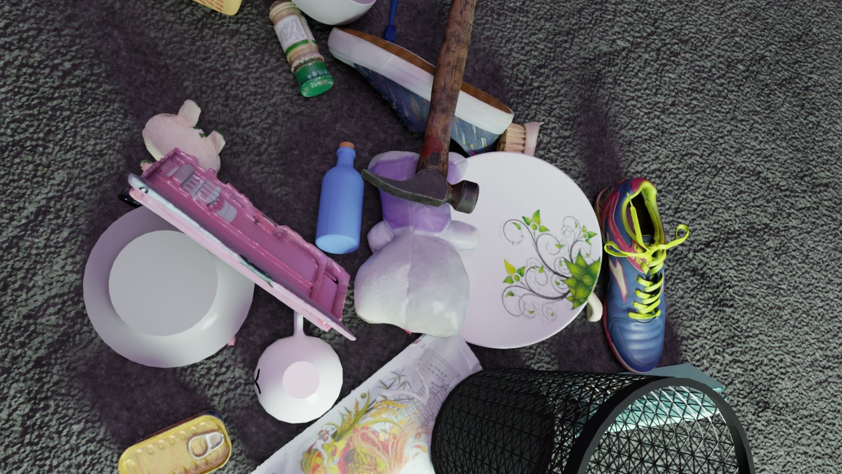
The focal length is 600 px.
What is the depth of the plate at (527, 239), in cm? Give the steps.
Opposite edges: (520, 153), (520, 347)
Actual span across the view ≈ 23.1 cm
Span in the image = 347 − 153 = 194 px
Depth = focal length × actual span ÷ span in the image = 600 × 23.1 ÷ 194 = 71.4 cm
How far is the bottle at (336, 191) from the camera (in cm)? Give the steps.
Opposite edges: (348, 142), (336, 254)
Actual span across the view ≈ 12.8 cm
Span in the image = √((348 − 336)² + (254 − 142)²) = 113 px
Depth = focal length × actual span ÷ span in the image = 600 × 12.8 ÷ 113 = 68.0 cm
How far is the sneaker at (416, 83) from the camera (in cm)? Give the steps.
Opposite edges: (327, 39), (501, 134)
Actual span across the view ≈ 23.4 cm
Span in the image = √((501 − 327)² + (134 − 39)²) = 198 px
Depth = focal length × actual span ÷ span in the image = 600 × 23.4 ÷ 198 = 70.9 cm
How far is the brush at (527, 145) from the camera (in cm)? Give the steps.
Opposite edges: (526, 122), (591, 322)
Actual span across the view ≈ 26.0 cm
Span in the image = √((591 − 526)² + (322 − 122)²) = 210 px
Depth = focal length × actual span ÷ span in the image = 600 × 26.0 ÷ 210 = 74.3 cm
